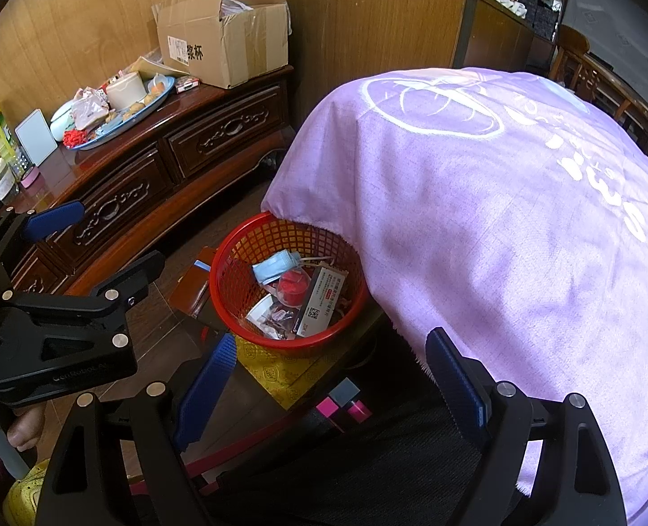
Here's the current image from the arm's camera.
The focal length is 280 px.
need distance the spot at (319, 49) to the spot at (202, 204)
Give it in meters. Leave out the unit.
0.496
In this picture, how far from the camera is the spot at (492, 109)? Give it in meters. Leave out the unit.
0.230
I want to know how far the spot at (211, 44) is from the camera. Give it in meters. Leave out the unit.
0.402
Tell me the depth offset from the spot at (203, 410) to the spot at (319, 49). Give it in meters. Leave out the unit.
0.457
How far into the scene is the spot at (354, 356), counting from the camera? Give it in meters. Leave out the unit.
0.485
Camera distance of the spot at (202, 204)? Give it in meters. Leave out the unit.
0.647
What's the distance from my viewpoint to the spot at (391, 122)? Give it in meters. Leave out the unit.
0.221
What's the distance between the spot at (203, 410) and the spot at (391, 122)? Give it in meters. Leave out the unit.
0.250
